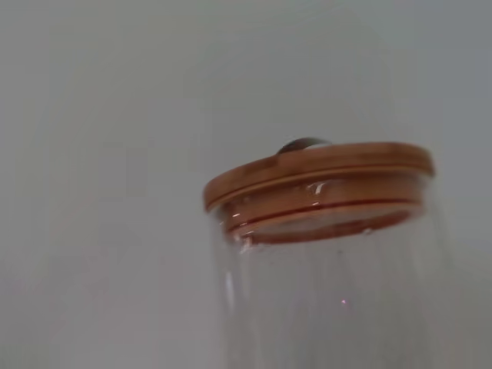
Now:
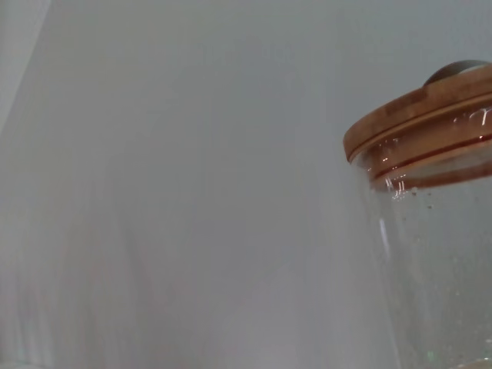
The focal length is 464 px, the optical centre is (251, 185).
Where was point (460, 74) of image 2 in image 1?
[305, 150]
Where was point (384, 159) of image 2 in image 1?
[235, 215]
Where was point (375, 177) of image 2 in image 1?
[229, 230]
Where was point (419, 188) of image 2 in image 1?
[265, 245]
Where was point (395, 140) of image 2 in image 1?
[246, 198]
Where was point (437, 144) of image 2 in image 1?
[281, 207]
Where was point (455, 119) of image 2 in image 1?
[297, 187]
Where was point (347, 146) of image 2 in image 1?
[207, 197]
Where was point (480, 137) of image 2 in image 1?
[316, 206]
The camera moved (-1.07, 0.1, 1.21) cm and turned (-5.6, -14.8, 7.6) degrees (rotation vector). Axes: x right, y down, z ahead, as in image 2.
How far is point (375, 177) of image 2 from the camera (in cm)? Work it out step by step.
In image 1: (229, 230)
Lens distortion: small
With the camera's turn undone = (229, 230) rotated by (5.6, 14.8, -7.6) degrees = (353, 179)
Shift in x = 353 − 375 = -22 px
Pixels from centre = 353 − 251 = 102 px
Depth = (focal length × move right − pixels from centre × move ahead) ÷ shift = (464 × (-1.07) − 102 × 1.21) ÷ (-22) = (-496.48 − 123.42) ÷ (-22) = -619.9 ÷ (-22) = 28.2 cm
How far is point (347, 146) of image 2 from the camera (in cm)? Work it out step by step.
In image 1: (207, 197)
Lens distortion: small
With the camera's turn undone = (207, 197) rotated by (5.6, 14.8, -7.6) degrees = (326, 149)
Shift in x = 326 − 347 = -21 px
Pixels from centre = 326 − 251 = 75 px
Depth = (focal length × move right − pixels from centre × move ahead) ÷ shift = (464 × (-1.07) − 75 × 1.21) ÷ (-21) = (-496.48 − 90.75) ÷ (-21) = -587.23 ÷ (-21) = 28.0 cm
